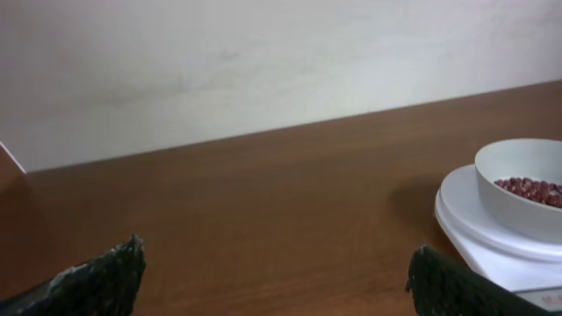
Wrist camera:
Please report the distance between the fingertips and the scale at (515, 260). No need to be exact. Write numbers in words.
Twenty-seven centimetres

